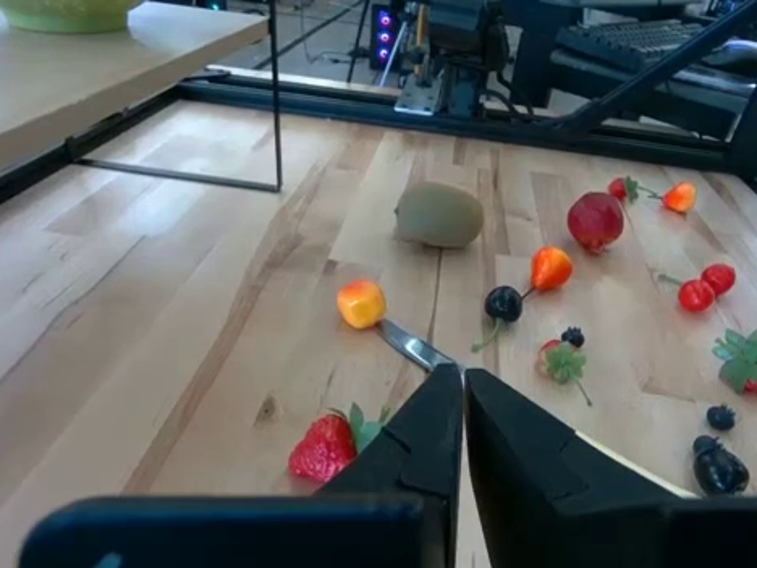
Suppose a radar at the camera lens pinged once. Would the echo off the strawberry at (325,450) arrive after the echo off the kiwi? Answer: no
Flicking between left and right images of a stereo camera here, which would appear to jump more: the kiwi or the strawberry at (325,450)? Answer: the strawberry
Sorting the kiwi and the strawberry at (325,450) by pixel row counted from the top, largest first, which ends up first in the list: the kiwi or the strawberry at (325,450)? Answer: the strawberry
